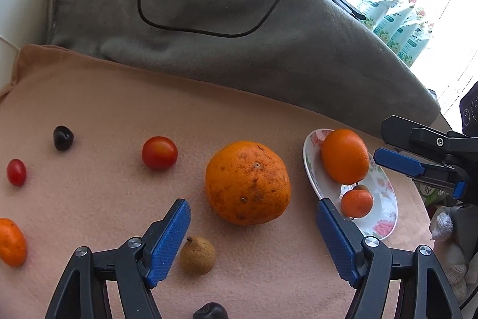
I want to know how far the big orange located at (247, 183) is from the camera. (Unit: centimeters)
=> 14.7cm
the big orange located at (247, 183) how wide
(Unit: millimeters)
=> 69mm
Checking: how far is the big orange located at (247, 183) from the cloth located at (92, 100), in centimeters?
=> 21.0cm
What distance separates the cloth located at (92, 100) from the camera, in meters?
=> 0.182m
